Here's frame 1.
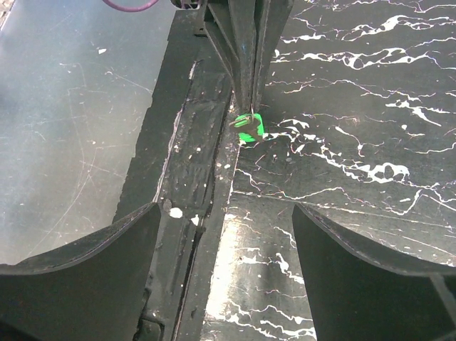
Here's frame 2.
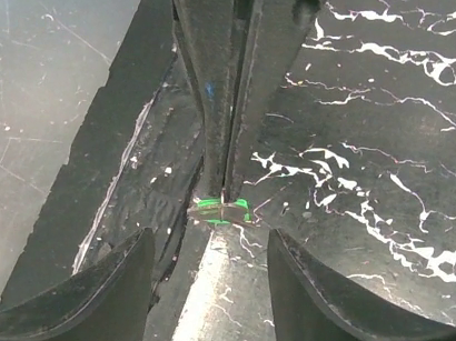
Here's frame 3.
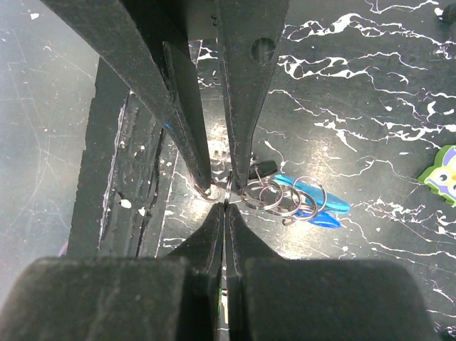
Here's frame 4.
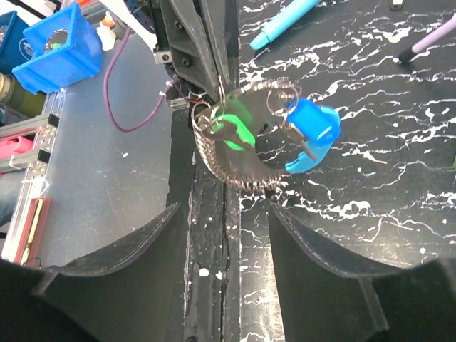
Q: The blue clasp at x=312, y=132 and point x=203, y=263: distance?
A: 13.5 inches
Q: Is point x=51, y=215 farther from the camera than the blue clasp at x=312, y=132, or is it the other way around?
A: point x=51, y=215
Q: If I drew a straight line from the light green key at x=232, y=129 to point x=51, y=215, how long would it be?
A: 25.0 inches
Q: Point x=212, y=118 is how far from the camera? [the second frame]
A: 6.0 inches
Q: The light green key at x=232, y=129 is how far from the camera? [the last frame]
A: 8.2 inches
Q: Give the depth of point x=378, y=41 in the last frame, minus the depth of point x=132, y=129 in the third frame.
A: 2.9 inches
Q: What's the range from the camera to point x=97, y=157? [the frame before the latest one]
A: 16.9 inches
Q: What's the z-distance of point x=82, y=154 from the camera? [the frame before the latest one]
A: 17.0 inches
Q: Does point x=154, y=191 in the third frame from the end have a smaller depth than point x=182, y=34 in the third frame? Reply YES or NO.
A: NO
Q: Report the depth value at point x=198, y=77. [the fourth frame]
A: 8.8 inches
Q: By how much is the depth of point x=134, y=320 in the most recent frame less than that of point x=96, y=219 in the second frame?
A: 11.5 inches
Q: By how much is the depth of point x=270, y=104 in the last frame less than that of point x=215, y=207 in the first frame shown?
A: 6.3 inches
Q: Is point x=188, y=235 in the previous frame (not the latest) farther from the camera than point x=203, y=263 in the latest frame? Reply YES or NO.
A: NO
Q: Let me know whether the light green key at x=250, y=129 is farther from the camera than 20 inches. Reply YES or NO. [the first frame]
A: NO
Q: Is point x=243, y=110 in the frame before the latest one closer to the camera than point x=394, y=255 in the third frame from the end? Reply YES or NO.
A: YES
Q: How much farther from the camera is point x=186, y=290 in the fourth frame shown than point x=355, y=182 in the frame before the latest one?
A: 4.3 inches
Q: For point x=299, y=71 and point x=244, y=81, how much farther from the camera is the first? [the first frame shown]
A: 7.6 inches
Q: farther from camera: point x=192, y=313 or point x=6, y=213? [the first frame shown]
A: point x=6, y=213
